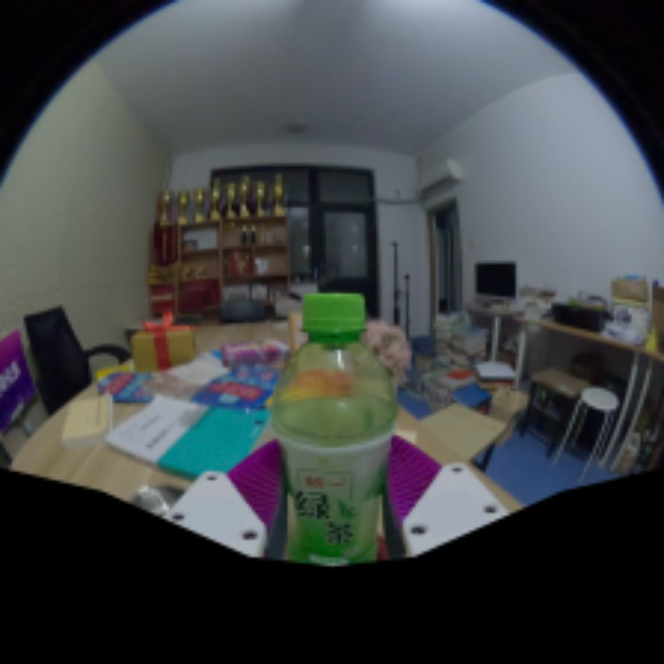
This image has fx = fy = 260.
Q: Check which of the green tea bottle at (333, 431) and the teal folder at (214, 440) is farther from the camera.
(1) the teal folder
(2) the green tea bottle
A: (1)
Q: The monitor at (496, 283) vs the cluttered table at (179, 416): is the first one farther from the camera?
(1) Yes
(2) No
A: (1)
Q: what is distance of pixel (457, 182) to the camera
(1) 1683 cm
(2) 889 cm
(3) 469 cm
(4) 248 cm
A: (4)
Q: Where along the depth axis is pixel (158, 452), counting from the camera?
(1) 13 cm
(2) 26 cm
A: (2)
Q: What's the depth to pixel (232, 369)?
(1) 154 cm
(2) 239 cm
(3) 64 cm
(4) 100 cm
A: (3)
